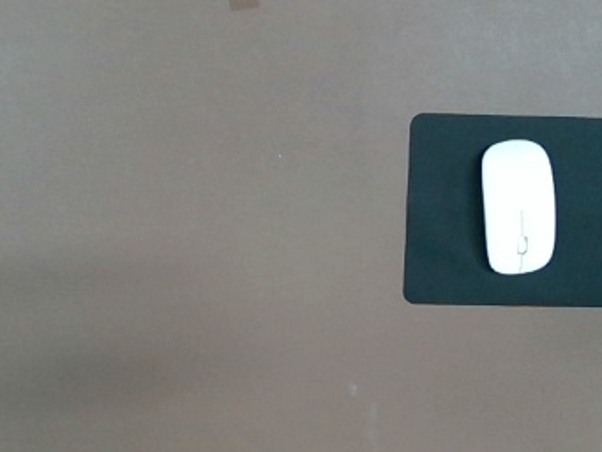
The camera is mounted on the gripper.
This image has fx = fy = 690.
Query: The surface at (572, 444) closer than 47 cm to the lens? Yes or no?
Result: no
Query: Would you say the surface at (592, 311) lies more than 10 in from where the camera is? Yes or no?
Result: yes
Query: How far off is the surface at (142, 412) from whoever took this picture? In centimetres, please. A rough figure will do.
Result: about 61 cm
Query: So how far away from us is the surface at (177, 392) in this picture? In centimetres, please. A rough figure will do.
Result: about 60 cm
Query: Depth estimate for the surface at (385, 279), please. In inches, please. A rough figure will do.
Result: about 23 in
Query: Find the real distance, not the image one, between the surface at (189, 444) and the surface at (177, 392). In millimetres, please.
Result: about 50 mm
